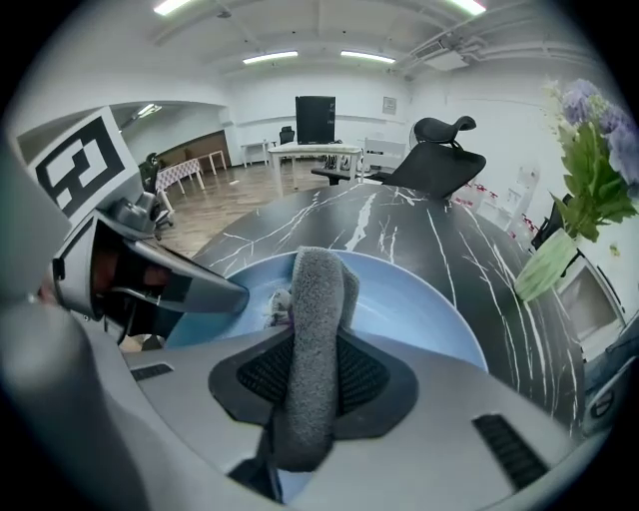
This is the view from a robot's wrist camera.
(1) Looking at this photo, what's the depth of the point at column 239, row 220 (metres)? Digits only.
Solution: 0.27
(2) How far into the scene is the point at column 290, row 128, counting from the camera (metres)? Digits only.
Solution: 3.67
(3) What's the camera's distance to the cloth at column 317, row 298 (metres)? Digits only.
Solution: 0.10
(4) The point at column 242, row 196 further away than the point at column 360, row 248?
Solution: Yes.
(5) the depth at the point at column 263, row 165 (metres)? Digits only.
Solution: 4.31
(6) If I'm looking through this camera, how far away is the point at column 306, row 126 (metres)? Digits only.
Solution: 1.24
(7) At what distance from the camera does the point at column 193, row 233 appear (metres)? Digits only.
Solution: 1.64
